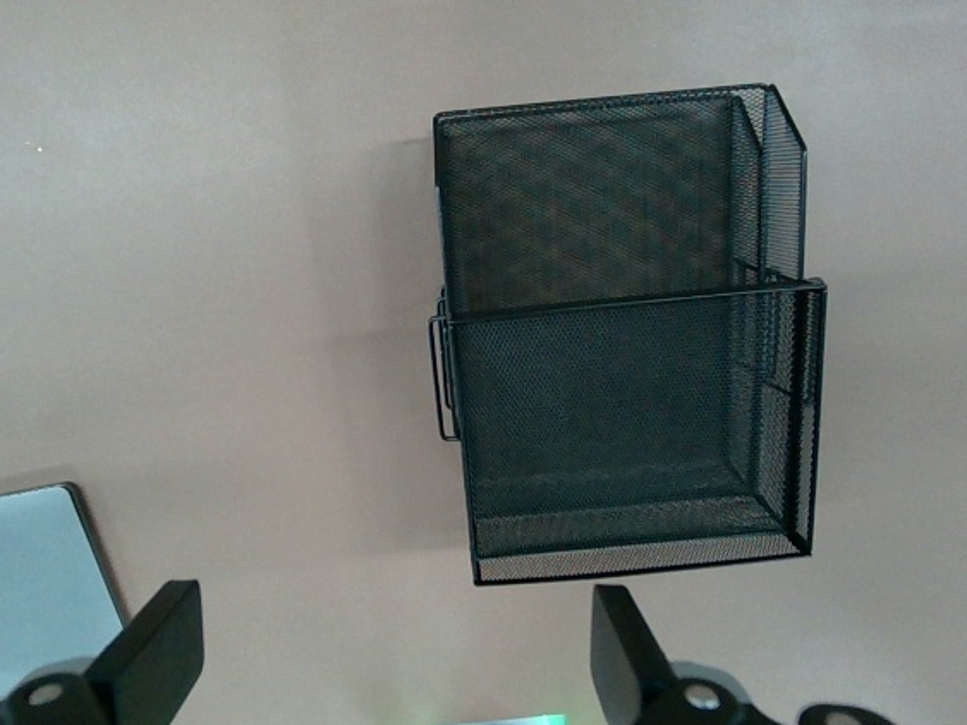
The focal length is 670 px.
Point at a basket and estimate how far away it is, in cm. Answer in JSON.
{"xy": [627, 323], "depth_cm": 58.2}
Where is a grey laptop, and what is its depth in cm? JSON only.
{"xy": [2, 584], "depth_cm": 64.5}
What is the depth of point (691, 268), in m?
0.571
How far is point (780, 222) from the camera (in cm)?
46.9
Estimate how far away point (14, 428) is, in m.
0.611
